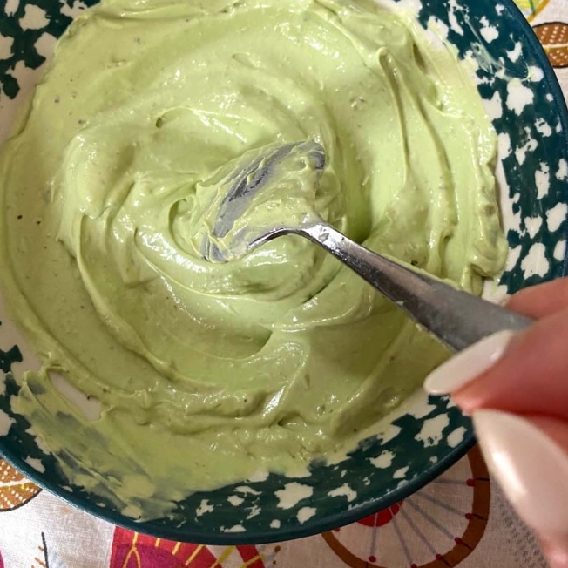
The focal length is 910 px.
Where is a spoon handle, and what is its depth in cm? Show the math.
Position in the image: (421, 293)
Edges: (294, 230), (520, 330)
Apparent size = √((520 - 294)² + (330 - 230)²) = 247 px
Real size ≈ 5.5 cm
Distance from the camera = focal length · real size / apparent size = 910 · 5.5 / 247 = 20.3 cm
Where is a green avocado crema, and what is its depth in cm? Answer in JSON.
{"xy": [271, 304], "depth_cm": 27.5}
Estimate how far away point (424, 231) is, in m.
0.270
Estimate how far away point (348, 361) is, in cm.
26.7
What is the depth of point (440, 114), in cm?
27.7
